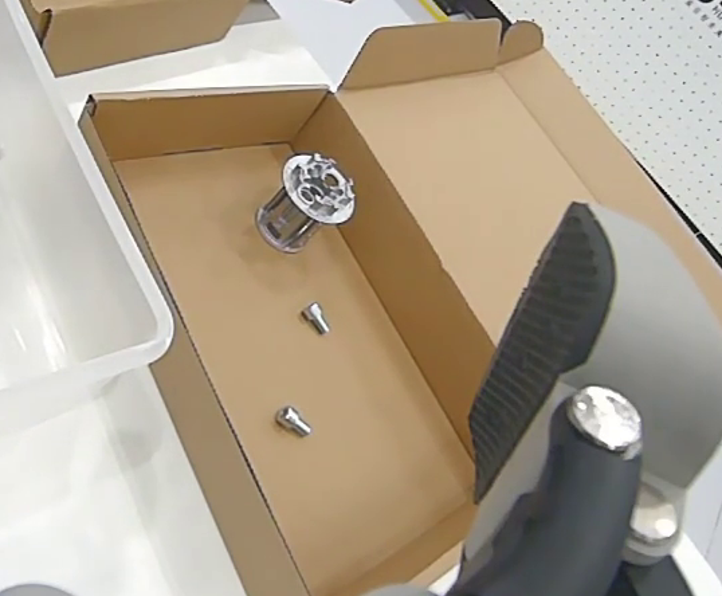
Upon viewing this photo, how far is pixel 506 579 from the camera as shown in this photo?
0.238 ft

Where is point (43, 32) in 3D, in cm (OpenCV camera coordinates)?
(-21.5, -17.3, 38.7)

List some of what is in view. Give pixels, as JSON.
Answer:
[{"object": "clear tray", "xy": [35, 71]}]

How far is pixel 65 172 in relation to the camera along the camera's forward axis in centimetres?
31.2

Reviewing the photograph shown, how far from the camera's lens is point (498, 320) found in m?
0.470

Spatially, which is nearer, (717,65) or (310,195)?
(310,195)

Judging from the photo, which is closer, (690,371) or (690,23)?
(690,371)

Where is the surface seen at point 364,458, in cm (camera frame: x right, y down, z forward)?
(-0.2, 10.0, 43.4)

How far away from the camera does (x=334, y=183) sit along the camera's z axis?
0.445m

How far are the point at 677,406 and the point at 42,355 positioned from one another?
32.3 cm

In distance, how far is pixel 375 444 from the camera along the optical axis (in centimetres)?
44.4

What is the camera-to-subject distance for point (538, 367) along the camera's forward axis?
0.099 metres

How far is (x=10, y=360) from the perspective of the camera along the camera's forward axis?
1.062 ft

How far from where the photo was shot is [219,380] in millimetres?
394

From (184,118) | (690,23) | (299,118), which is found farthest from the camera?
(690,23)

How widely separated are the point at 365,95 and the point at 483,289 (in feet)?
0.553

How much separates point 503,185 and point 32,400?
38.4 centimetres

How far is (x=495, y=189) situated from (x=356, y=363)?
0.574 feet
